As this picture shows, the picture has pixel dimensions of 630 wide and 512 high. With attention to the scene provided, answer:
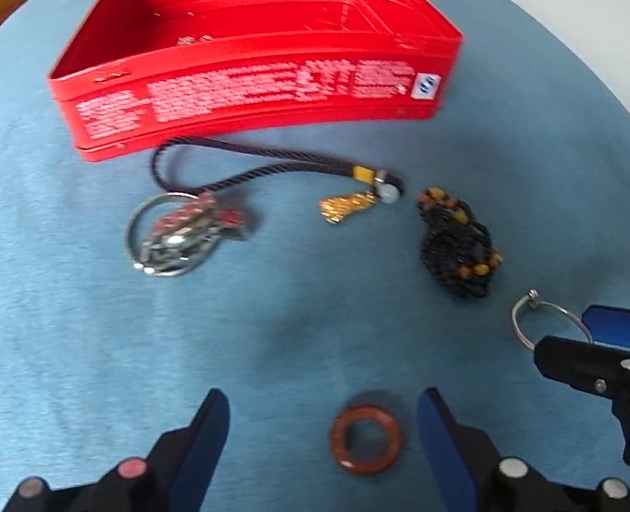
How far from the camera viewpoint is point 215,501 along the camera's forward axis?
116 mm

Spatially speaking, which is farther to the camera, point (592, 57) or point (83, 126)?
point (592, 57)

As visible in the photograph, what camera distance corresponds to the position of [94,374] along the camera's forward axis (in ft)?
0.45

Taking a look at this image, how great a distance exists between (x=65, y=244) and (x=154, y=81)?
0.324 feet

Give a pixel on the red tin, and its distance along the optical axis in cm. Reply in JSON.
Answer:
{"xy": [263, 65], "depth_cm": 18.3}

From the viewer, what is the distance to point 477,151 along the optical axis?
0.23 meters

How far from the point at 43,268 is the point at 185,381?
0.348ft

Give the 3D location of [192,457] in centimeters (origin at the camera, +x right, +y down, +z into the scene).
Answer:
(-3.0, 4.8, 7.8)

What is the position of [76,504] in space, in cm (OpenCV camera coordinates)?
(-5.5, 5.3, 5.7)

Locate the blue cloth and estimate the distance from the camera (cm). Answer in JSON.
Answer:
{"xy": [21, 302], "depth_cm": 15.1}

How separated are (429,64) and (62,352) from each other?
253mm

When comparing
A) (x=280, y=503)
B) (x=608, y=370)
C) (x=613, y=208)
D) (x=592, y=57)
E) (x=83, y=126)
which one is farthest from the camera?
(x=592, y=57)

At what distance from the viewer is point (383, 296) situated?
0.17m

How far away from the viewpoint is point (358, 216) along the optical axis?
0.19 metres

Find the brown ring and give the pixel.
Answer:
(366, 441)

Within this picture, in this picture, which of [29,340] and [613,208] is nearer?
[29,340]

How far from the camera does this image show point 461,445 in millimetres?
78

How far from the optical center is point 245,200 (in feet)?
0.63

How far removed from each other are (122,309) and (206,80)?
4.97 inches

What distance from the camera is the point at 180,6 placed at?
0.31 metres
